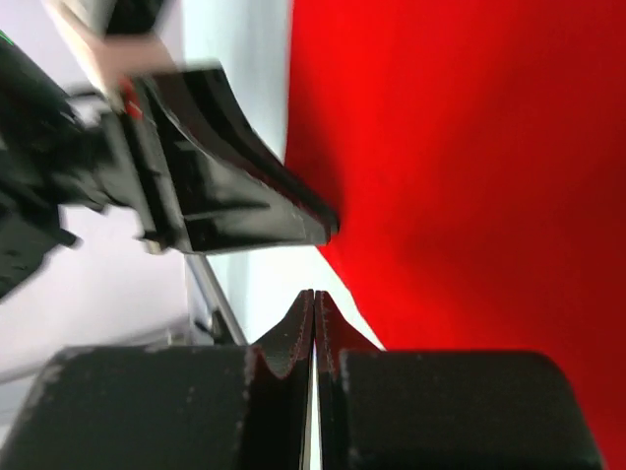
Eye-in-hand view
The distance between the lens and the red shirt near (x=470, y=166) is 154 millimeters.
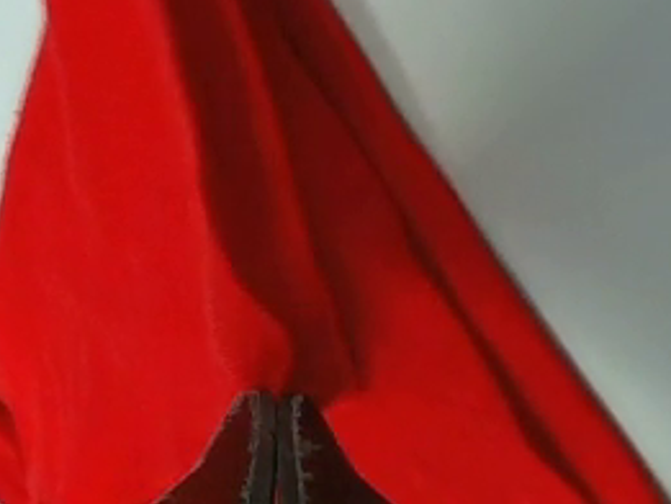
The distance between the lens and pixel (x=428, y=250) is 183 millimeters.
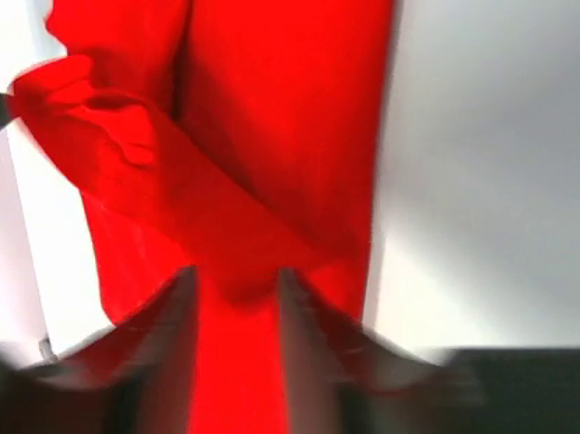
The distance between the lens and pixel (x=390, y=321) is 217 millimeters.
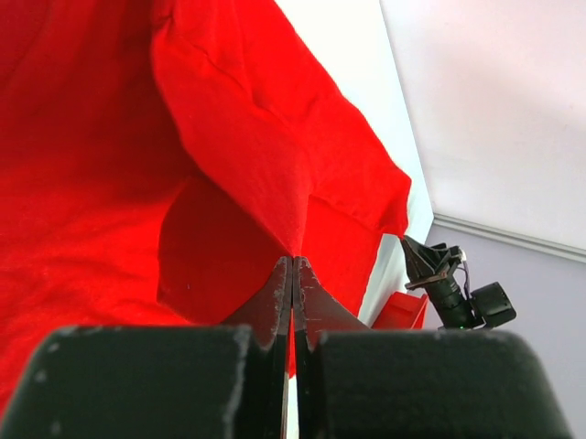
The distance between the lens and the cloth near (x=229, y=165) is 263 millimeters.
